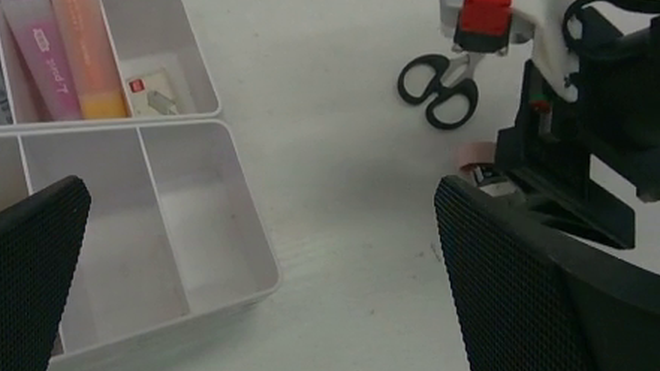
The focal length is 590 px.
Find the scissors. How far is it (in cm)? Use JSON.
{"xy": [451, 84], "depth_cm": 43.0}
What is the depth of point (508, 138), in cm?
28.4
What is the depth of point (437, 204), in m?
0.151
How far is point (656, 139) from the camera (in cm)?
27.1
